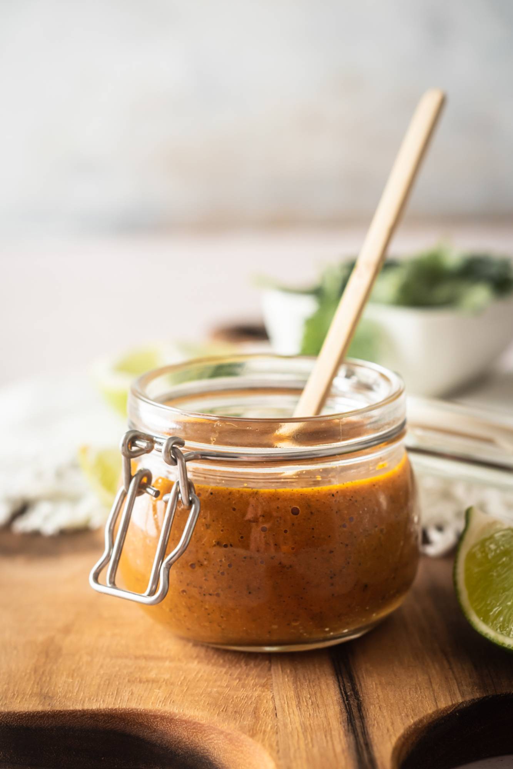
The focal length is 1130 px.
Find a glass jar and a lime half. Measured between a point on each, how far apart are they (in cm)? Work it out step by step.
Glass jar: pixel (267, 502), depth ≈ 33.6 cm
Lime half: pixel (487, 576), depth ≈ 36.8 cm
Offset across the image ≈ 7.7 cm
Depth offset = 36.8 - 33.6 = 3.2 cm
Distance = √(offset across the image² + depth offset²) = √(7.7² + 3.2²) = 8.3 cm
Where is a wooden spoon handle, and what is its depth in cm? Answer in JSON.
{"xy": [370, 254], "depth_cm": 36.3}
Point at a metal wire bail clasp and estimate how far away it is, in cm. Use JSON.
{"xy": [128, 497], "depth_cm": 33.9}
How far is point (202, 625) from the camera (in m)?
0.347
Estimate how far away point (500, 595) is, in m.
0.360
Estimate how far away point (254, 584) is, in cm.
33.7
